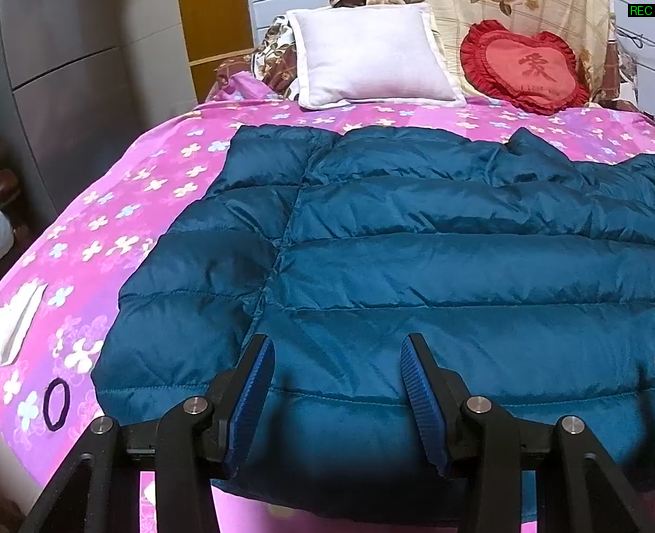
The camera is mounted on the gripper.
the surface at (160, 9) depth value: 1008 mm
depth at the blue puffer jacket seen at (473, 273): 160 mm
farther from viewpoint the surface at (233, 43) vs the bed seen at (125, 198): the surface at (233, 43)
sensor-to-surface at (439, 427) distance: 75 mm
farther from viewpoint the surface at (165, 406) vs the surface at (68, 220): the surface at (68, 220)
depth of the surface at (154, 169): 535 mm
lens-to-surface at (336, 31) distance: 701 mm
